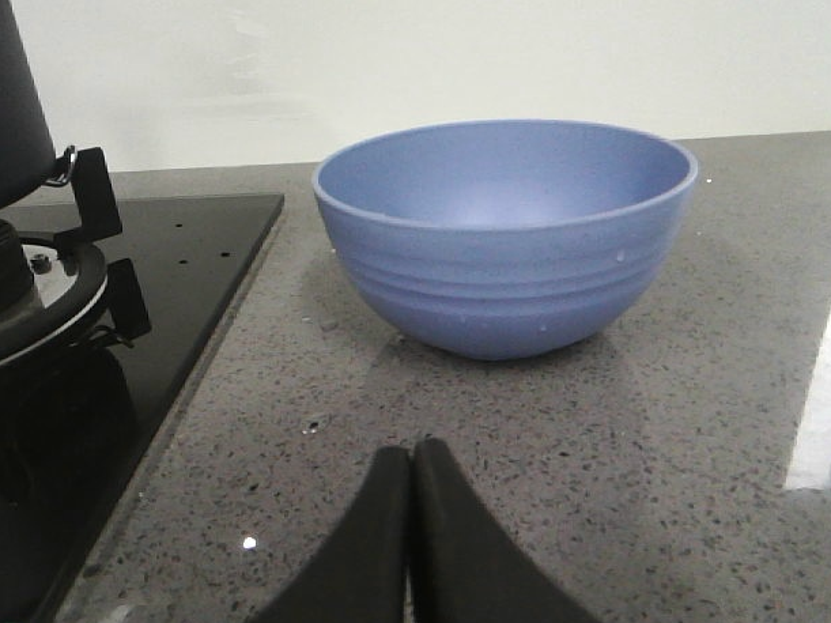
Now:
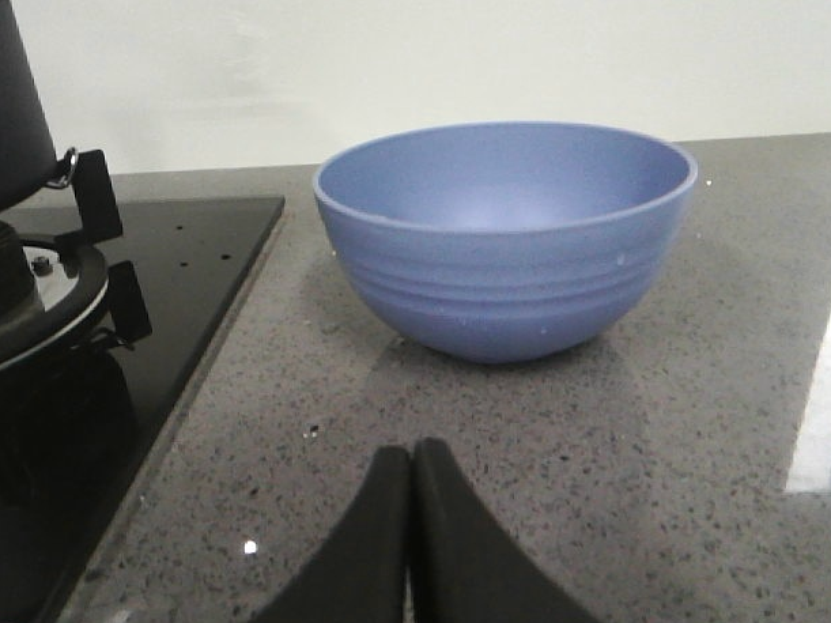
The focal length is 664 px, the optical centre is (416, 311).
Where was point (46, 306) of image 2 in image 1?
[45, 303]
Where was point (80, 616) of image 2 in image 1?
[79, 612]
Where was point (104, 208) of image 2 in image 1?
[103, 206]
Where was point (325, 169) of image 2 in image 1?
[325, 167]
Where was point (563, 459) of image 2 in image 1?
[563, 455]
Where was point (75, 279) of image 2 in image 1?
[74, 276]
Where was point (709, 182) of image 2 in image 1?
[709, 180]
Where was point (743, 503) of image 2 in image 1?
[743, 499]
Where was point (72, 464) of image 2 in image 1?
[71, 460]
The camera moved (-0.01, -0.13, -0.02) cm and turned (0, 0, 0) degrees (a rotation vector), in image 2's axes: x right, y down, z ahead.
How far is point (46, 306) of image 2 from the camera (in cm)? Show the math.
Match in image 1: (45, 303)
Lens distortion: small
With the camera's turn undone = (45, 303) rotated by (0, 0, 0) degrees = (45, 303)
Disparity in y = 303 − 306 = -3 px, too small to triangulate
Depth ≈ 31.5 cm
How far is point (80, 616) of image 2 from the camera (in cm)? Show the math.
Match in image 1: (79, 612)
Lens distortion: small
With the camera's turn undone = (79, 612) rotated by (0, 0, 0) degrees = (79, 612)
Disparity in y = 612 − 616 = -4 px, too small to triangulate
Depth ≈ 17.7 cm
